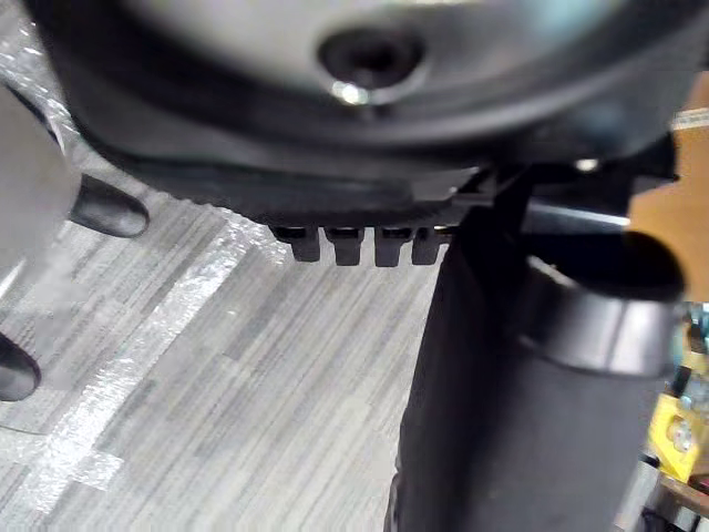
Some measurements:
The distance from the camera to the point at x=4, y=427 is 47 cm.
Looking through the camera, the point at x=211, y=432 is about 60 cm away.
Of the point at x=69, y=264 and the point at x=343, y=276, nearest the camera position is the point at x=69, y=264.
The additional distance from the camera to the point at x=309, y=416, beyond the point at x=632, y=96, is 65 cm.
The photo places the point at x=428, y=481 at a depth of 7 cm.
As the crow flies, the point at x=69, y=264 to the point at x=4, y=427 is 26 cm.
